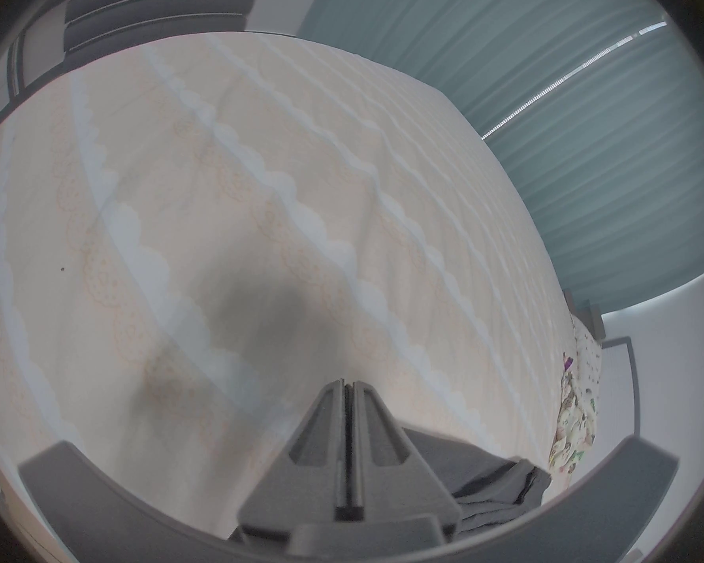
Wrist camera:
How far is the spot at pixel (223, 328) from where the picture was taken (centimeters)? Looks like 7.4 centimeters.
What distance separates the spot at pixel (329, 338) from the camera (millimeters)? It's 98 millimeters away.
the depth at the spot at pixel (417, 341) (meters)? About 0.130 meters.
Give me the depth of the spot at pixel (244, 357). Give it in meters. About 0.075 meters from the camera.
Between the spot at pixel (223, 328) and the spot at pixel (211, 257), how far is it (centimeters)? I get 3.1 centimeters.
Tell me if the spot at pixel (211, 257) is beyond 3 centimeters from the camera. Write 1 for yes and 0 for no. 1
